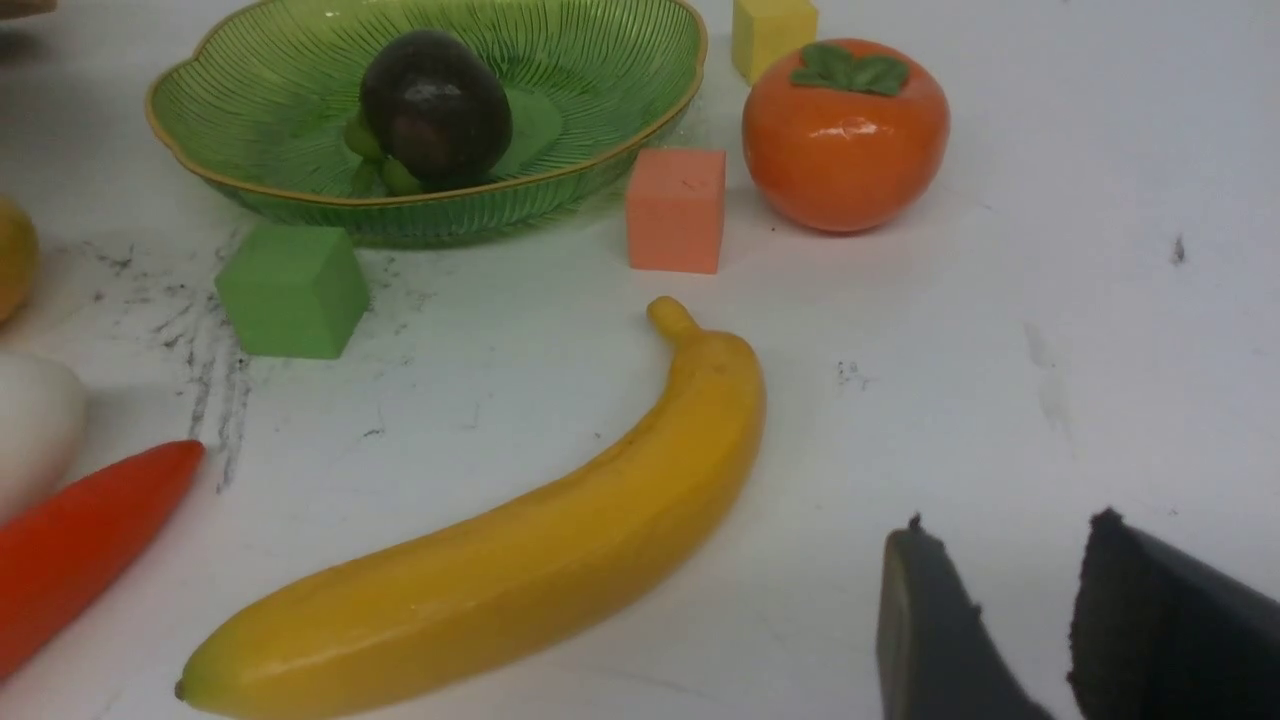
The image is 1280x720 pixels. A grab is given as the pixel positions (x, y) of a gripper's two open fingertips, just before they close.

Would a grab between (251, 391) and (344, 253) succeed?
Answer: No

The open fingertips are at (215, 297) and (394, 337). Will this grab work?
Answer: Yes

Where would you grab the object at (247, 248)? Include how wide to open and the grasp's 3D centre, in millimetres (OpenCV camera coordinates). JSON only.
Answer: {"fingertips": [[177, 342], [425, 281]], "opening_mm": 89, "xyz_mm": [-131, -24, 335]}

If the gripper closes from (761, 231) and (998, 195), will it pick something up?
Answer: No

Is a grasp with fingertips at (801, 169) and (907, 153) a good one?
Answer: No

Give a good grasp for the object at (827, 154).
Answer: [[726, 143], [959, 146]]

